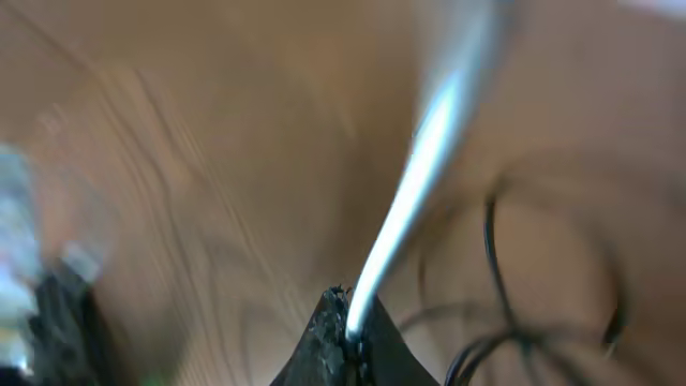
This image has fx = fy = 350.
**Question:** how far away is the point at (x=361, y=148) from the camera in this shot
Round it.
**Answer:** 41 cm

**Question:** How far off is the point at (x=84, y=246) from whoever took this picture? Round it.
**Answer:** 49 cm

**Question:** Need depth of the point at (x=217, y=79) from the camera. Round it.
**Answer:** 56 cm

